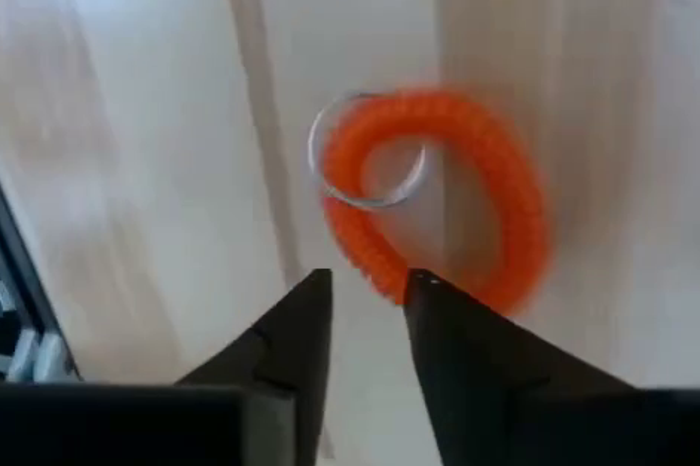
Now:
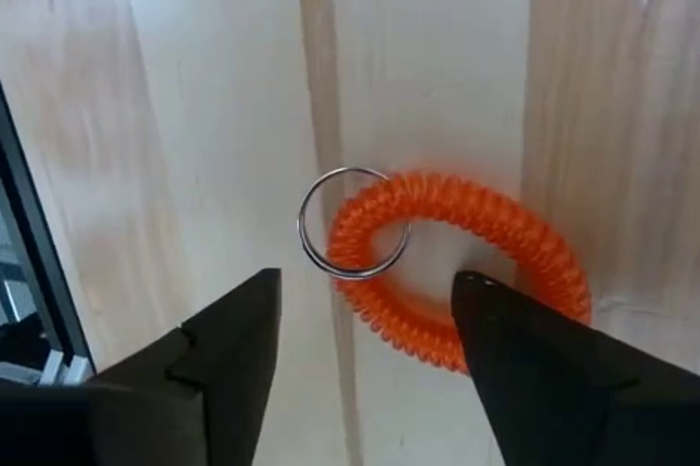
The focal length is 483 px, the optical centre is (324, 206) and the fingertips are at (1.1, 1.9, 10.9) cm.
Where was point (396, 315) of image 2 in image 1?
[383, 257]
